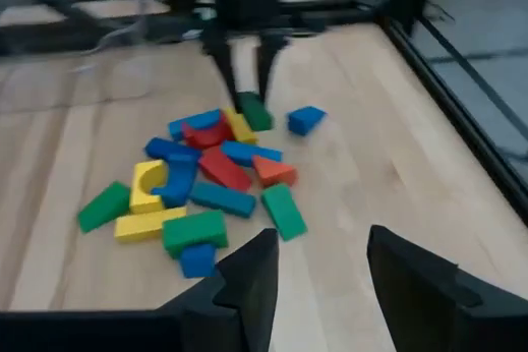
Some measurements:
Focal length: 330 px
**Question:** Is the gripper going to be short of the long green block at (193, 229) even after moving 8 cm in the direction it points?
**Answer:** yes

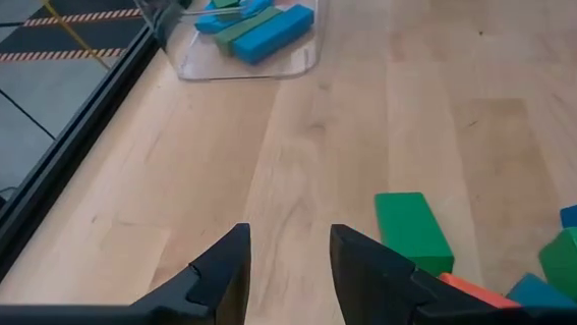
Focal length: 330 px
**Question:** Is the gripper going to be short of the long blue block at (286, 26) even after moving 10 cm in the direction it points?
**Answer:** yes

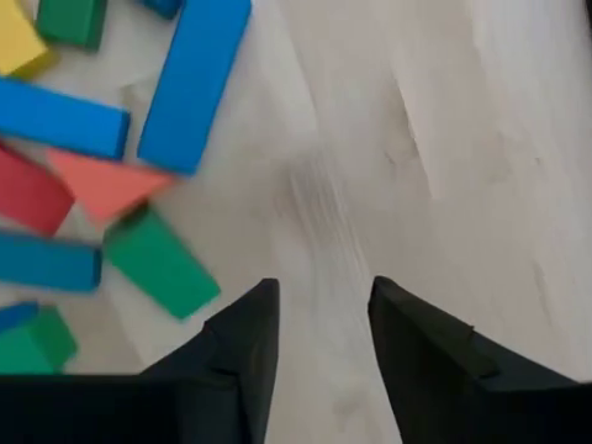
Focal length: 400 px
**Question:** Is the gripper going to be short of the green block at (146, 252) even after moving 5 cm in the direction it points?
**Answer:** yes

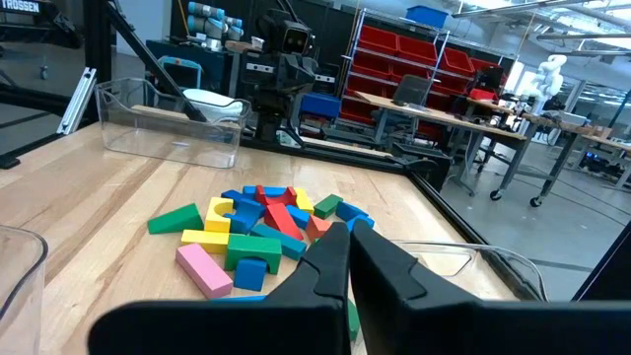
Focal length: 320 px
**Question:** Is the gripper going to be short of the yellow block at (215, 223) even after moving 12 cm in the direction it points?
**Answer:** yes

